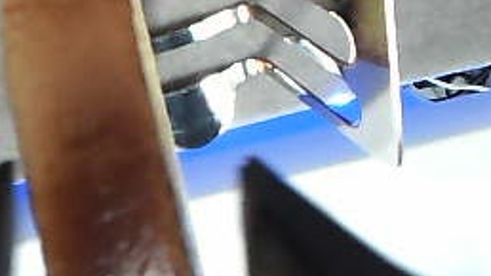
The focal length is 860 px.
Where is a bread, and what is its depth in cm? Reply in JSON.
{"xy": [86, 101], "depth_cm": 10.3}
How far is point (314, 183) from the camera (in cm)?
30.0
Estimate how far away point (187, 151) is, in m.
0.273
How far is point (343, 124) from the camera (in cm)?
23.3
